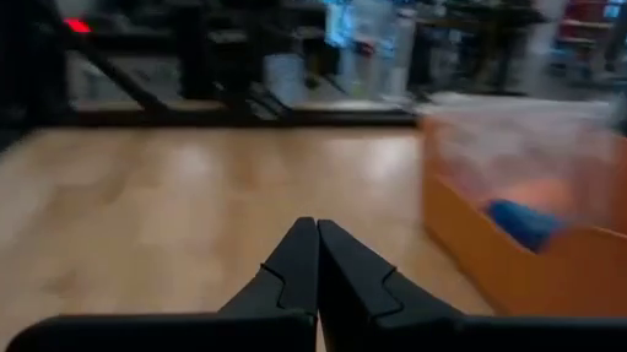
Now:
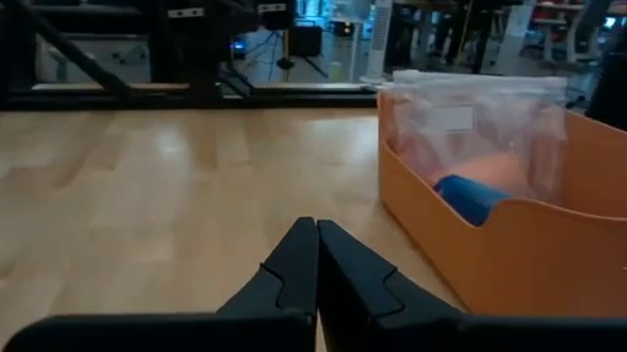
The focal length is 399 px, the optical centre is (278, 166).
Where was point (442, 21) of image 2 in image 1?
[465, 40]
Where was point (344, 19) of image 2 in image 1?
[365, 38]
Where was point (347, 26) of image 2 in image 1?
[368, 45]
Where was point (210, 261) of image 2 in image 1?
hidden
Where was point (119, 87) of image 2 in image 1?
[157, 107]
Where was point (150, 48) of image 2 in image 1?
[181, 67]
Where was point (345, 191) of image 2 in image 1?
[385, 213]
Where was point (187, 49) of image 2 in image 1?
[223, 70]
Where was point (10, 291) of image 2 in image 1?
[68, 305]
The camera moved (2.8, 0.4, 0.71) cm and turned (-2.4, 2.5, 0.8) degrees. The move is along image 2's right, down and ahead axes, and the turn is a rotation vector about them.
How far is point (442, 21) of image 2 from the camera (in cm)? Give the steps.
Match in image 1: (465, 40)
Lens distortion: small
With the camera's turn undone = (465, 40) rotated by (2.4, -2.5, -0.8) degrees = (445, 22)
Disparity in x = 445 - 442 = 3 px, too small to triangulate
Depth by eye: about 423.7 cm
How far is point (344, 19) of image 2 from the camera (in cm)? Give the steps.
Match in image 1: (365, 38)
Lens distortion: small
With the camera's turn undone = (365, 38) rotated by (2.4, -2.5, -0.8) degrees = (346, 19)
Disparity in x = 346 - 344 = 2 px, too small to triangulate
Depth by eye: about 398.4 cm
